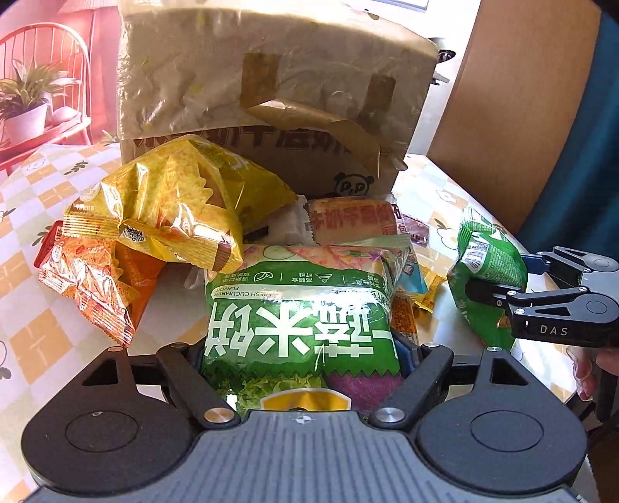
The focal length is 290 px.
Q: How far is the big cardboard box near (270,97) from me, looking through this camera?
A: I'd say 7.9 inches.
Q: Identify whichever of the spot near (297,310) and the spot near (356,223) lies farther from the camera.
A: The farther one is the spot near (356,223).
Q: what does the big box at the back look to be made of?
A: It looks like it's made of cardboard.
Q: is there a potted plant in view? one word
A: Yes
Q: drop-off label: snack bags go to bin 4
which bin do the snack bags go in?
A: Bin 4
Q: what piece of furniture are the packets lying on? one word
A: Table
